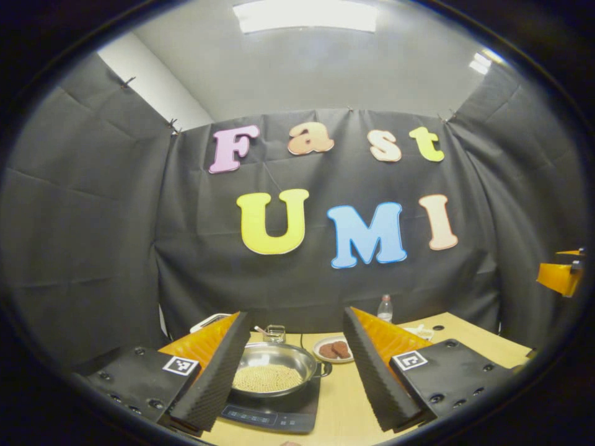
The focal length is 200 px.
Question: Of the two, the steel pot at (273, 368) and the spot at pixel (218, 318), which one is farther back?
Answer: the spot at pixel (218, 318)

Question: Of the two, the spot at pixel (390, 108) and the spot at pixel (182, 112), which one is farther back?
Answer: the spot at pixel (390, 108)

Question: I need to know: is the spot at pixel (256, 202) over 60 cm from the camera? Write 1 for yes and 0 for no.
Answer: 1

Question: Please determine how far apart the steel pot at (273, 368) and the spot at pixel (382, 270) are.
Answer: 67.2 cm

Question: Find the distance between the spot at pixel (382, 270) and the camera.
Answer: About 85.0 cm.

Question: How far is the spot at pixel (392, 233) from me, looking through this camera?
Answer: It's about 88.8 cm away.

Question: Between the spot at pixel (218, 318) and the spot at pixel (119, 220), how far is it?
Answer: Around 73.1 cm.

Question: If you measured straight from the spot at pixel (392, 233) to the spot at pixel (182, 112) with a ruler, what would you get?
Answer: I'd say 258.0 cm.

